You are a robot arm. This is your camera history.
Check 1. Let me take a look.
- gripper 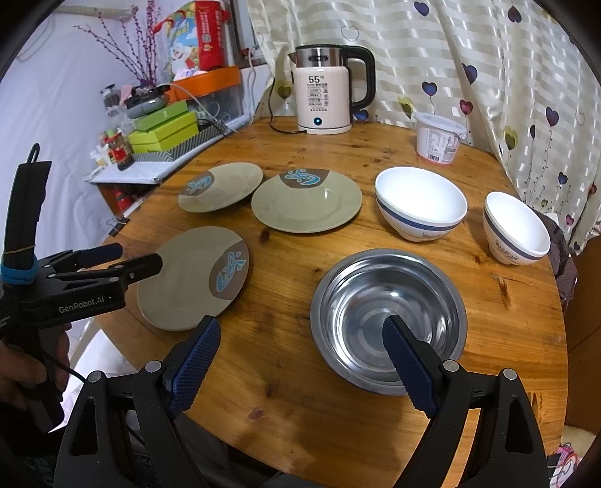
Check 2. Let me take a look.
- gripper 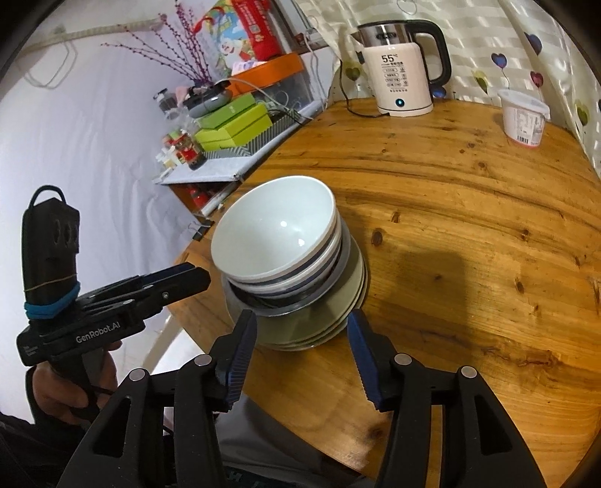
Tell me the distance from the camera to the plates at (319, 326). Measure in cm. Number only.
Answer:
18
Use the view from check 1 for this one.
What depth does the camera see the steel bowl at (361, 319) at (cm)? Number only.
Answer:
20
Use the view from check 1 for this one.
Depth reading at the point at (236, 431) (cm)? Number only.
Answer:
14
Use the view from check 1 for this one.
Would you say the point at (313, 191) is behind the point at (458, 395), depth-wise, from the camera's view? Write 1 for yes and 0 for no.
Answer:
1
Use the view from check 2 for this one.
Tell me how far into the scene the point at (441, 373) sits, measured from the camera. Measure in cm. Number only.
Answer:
7
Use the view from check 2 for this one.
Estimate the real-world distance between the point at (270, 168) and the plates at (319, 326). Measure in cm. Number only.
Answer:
39
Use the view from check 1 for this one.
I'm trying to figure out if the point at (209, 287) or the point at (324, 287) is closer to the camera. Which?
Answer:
point at (324, 287)
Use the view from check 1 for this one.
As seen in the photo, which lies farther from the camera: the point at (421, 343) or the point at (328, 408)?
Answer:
point at (328, 408)
